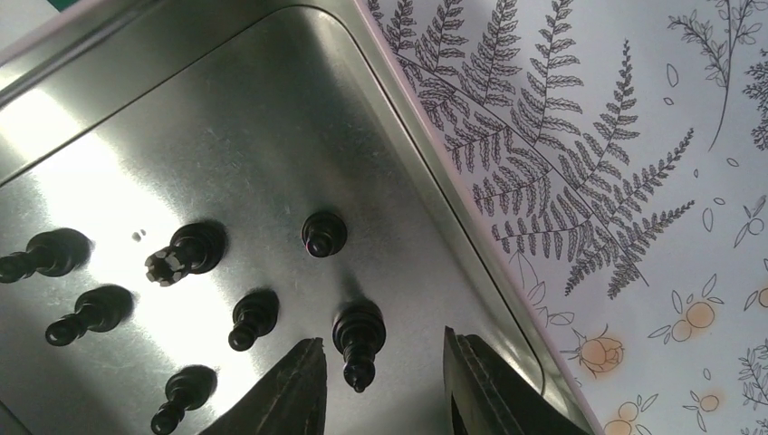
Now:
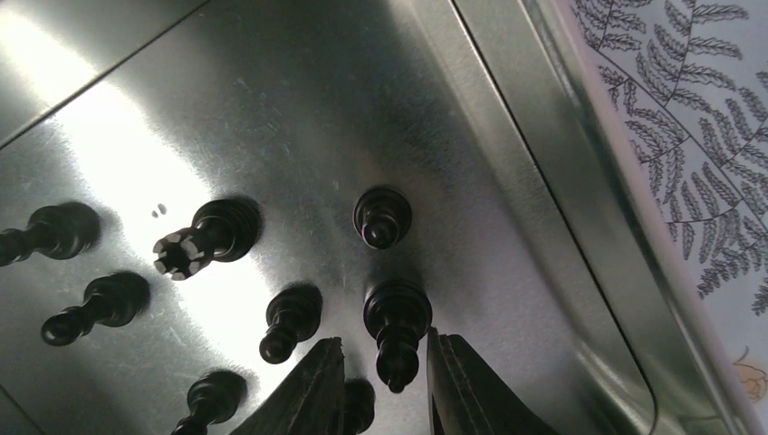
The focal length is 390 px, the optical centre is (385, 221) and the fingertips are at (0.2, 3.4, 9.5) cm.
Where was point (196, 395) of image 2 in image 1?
[173, 386]
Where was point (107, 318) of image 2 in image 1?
[96, 324]
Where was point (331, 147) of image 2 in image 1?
[283, 180]
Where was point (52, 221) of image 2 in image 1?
[49, 244]
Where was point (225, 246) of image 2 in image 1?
[199, 261]
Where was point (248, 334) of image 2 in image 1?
[217, 336]
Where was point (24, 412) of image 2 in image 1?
[14, 416]
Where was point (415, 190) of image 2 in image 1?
[349, 213]
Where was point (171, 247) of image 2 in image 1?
[158, 262]
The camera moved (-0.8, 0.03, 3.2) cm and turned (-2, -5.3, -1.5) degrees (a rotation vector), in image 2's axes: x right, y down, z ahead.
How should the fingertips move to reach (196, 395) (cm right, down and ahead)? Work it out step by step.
Match in image 1: (173, 386)
Lens distortion: small
With the camera's turn undone = (173, 386) rotated by (2, 5.3, 1.5) degrees = (216, 359)
Parallax in y = 359 - 395 = -36 px
Pixels from centre = 359 - 221 = 138 px
Depth = (focal length · move down - pixels from centre · move ahead) / parallax = (390 · 0.03 - 138 · 3.2) / (-36) = (11.7 - 441.6) / (-36) = -429.9 / (-36) = 11.9 cm
Right of the camera ≈ -5.9 cm
Down from the camera ≈ 5.4 cm
Offset = (right, down, depth) - fingertips = (-5.9, 5.4, 11.9) - (0.2, 3.4, 9.5) = (-6.1, 2.0, 2.4) cm
Between the fingers? no
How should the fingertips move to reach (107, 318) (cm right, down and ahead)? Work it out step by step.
Match in image 1: (96, 324)
Lens distortion: small
With the camera's turn undone = (96, 324) rotated by (2, 5.3, 1.5) degrees = (148, 297)
Parallax in x = 148 - 107 = 41 px
Pixels from centre = 148 - 385 = -237 px
Depth = (focal length · move right - pixels from centre · move ahead) / parallax = (390 · (-0.8) - (-237) · 3.2) / 41 = (-312 - (-758.4)) / 41 = 446.4 / 41 = 10.9 cm
Right of the camera ≈ -7.9 cm
Down from the camera ≈ 2.8 cm
Offset = (right, down, depth) - fingertips = (-7.9, 2.8, 10.9) - (0.2, 3.4, 9.5) = (-8.1, -0.6, 1.4) cm
Between the fingers? no
